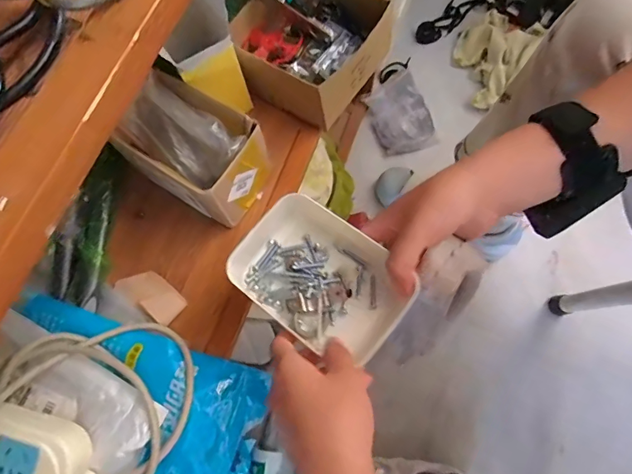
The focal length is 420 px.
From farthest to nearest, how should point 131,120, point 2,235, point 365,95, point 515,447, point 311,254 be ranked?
point 365,95
point 515,447
point 131,120
point 311,254
point 2,235

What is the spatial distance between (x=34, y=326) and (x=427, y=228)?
14.28 inches

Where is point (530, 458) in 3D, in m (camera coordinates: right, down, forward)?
(0.344, 0.356, 0.682)

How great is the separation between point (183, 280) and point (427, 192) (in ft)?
0.865

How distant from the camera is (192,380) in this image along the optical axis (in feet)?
1.263

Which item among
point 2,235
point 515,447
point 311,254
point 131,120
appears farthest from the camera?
point 515,447

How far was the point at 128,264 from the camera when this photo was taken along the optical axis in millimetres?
437

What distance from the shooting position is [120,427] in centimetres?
34.3

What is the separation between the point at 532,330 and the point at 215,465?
0.583 m

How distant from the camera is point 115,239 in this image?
44.1cm

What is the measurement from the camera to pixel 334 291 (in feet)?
1.131

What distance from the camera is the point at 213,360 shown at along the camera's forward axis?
1.306ft

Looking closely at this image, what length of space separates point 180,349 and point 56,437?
0.113 m

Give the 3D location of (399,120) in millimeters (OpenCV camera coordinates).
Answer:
(165, -230, 839)

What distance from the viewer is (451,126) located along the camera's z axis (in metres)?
0.845

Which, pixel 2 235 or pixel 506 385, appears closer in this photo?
pixel 2 235

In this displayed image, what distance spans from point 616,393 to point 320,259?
60.6cm

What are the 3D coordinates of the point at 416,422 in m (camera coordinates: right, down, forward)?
(0.169, 0.313, 0.717)

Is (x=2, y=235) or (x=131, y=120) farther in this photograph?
(x=131, y=120)

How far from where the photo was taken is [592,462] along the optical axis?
0.659 m

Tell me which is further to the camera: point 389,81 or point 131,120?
point 389,81

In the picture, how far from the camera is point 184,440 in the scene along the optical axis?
1.209 ft

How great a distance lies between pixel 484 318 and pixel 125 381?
587mm
